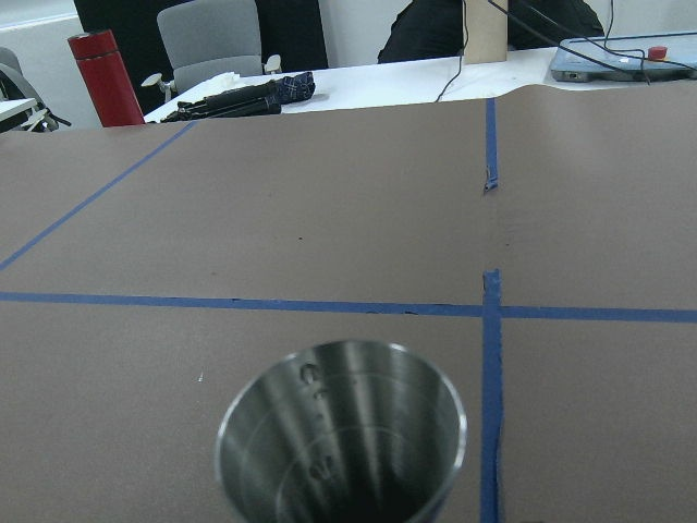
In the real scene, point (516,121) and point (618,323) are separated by 12.8 inches, point to point.
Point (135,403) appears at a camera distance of 10.9 inches.
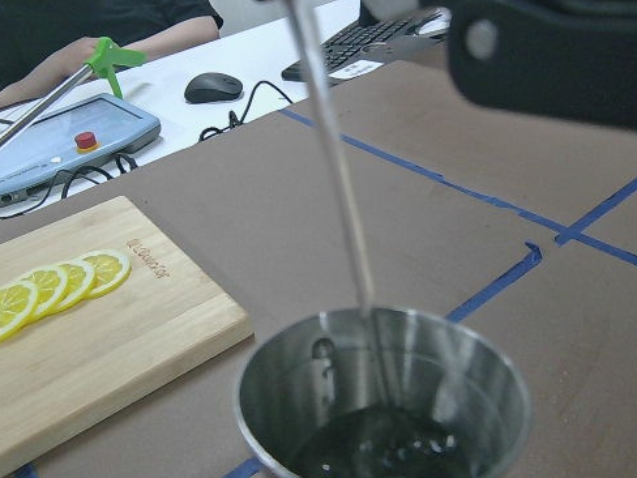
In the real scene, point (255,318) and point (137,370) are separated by 3.5 inches, point to point.
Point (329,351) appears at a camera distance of 8.1 inches.
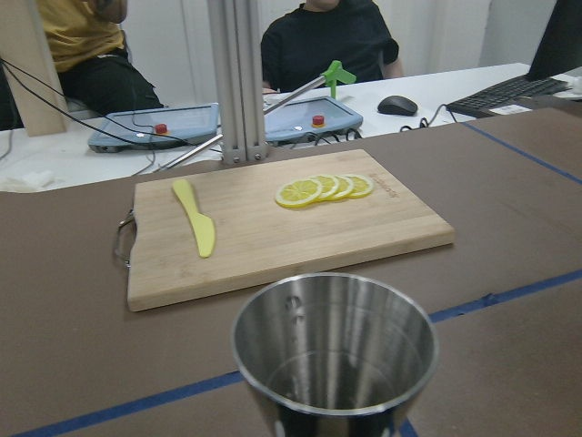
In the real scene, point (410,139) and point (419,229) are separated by 11.8 inches, point to point.
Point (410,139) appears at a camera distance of 27.7 inches.
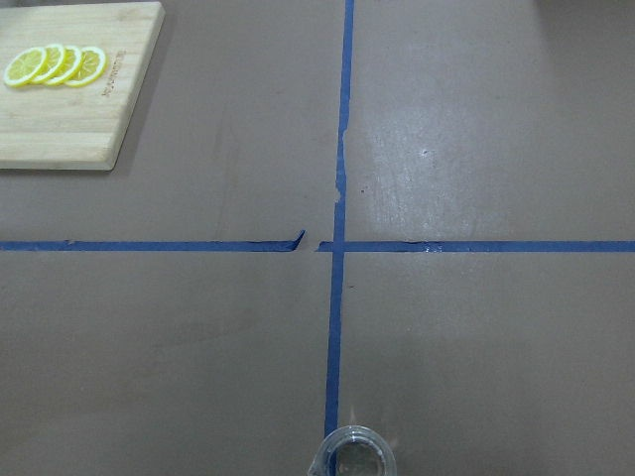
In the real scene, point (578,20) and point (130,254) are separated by 20.9 inches, point to point.
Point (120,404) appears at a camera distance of 14.7 inches.
